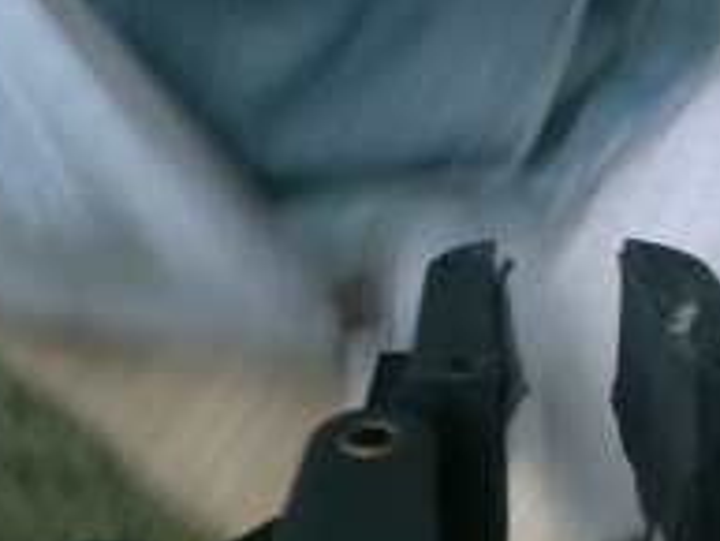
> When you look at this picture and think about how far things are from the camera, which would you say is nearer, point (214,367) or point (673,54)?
point (673,54)
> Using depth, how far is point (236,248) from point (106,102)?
2.7 cm
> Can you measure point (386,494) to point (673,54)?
12.5 cm
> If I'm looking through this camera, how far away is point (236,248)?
12.7 cm
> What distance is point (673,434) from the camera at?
7.5 cm
